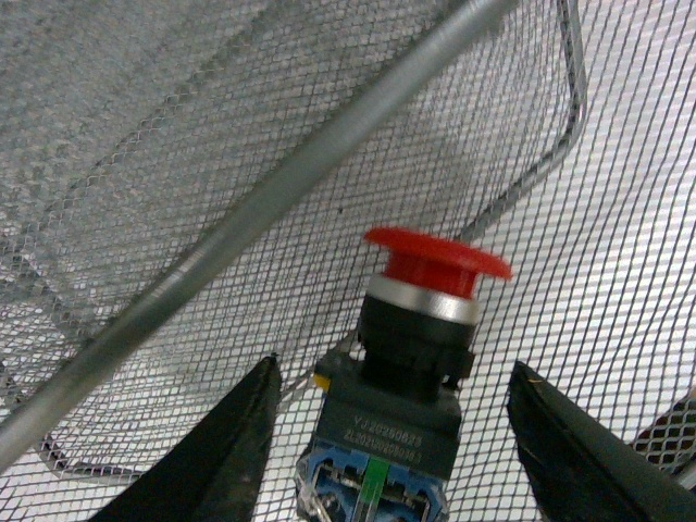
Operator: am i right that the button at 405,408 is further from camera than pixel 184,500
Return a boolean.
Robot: True
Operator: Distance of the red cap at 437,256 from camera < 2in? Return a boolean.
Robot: False
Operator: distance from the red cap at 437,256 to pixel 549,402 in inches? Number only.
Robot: 1.4
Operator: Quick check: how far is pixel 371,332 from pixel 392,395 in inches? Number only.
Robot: 0.6
